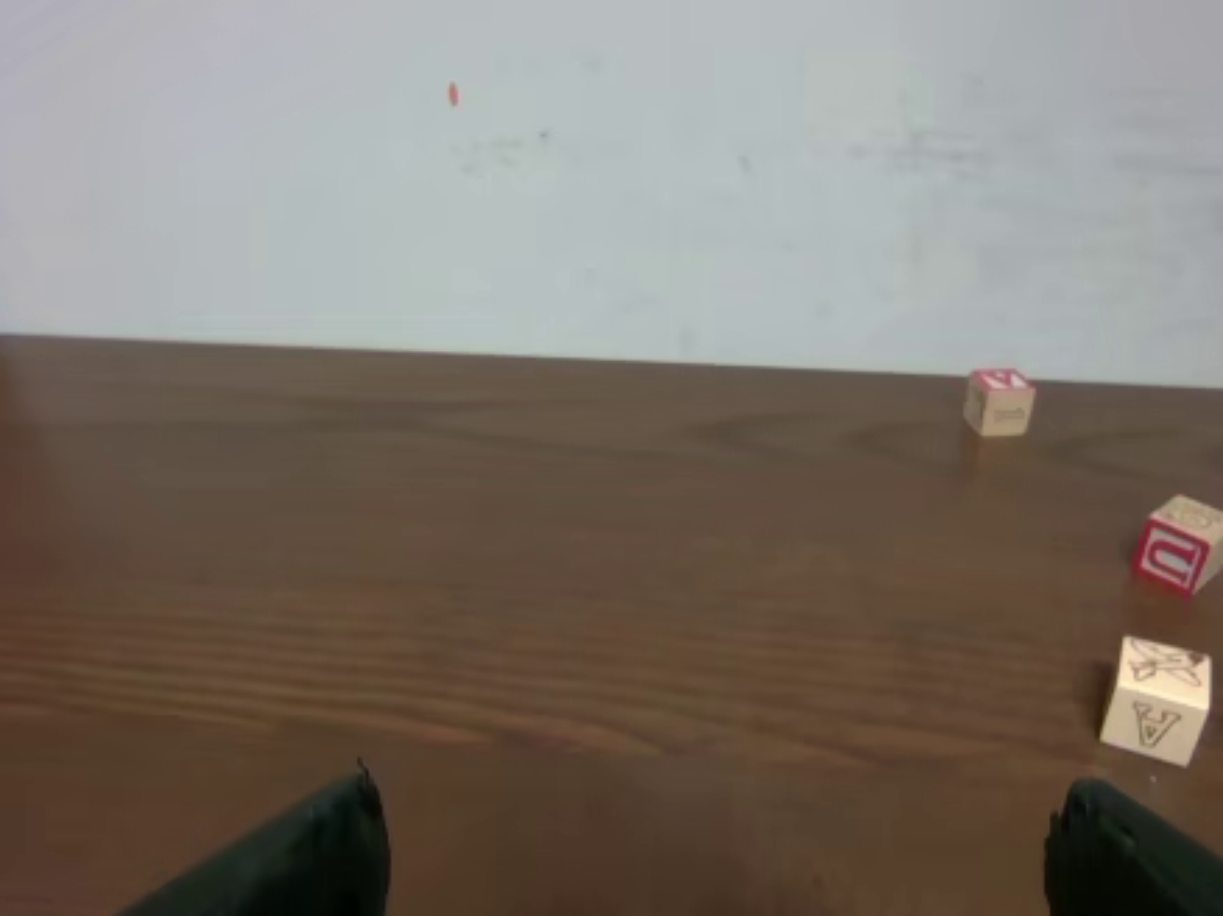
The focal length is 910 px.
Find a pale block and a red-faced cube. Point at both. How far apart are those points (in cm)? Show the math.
Pale block: at (1157, 707), depth: about 31.0 cm
Red-faced cube: at (1190, 534), depth: about 39.0 cm
Offset across the image: about 7.8 cm
Depth offset = 39.0 - 31.0 = 8.0 cm
Straight-line distance = sqrt(offset across the image^2 + depth offset^2) = sqrt(7.8^2 + 8.0^2) = 11.2 cm
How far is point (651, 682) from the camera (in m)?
0.352
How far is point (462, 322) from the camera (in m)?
0.608
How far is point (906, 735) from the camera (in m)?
0.329
